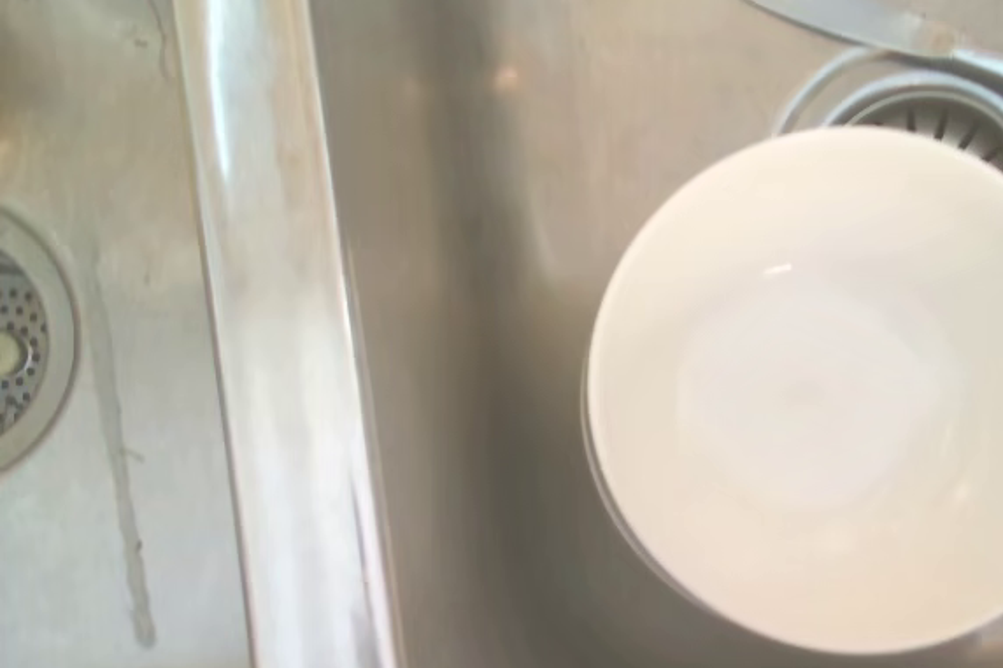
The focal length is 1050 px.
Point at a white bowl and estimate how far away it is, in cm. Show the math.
Location: (854, 388)
Edge pixels: (794, 643), (914, 135)
Span in the image = √((914 - 794)² + (643 - 135)²) = 522 px
Real span ≈ 15.3 cm
Distance from the camera = focal length × real span / span in the image = 1050 × 15.3 / 522 = 30.8 cm
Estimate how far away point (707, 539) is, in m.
0.320
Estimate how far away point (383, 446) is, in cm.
22.3
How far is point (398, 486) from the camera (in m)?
0.231
